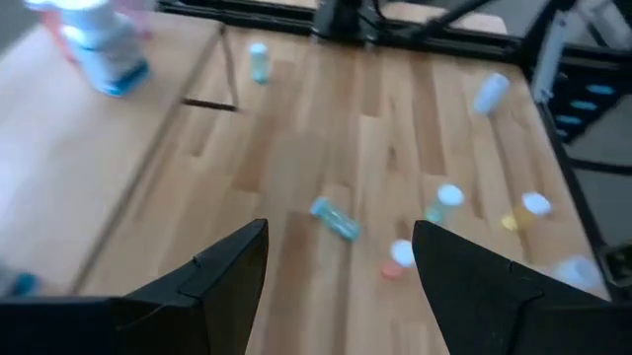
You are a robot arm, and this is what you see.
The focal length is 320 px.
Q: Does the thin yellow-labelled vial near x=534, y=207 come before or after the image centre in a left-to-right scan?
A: after
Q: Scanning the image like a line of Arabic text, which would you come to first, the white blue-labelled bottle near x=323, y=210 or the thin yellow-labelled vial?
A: the thin yellow-labelled vial
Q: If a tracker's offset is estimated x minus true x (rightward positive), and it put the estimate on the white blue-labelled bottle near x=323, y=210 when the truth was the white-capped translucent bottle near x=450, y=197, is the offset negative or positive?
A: negative
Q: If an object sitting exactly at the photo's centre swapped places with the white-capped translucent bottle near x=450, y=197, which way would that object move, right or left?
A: right
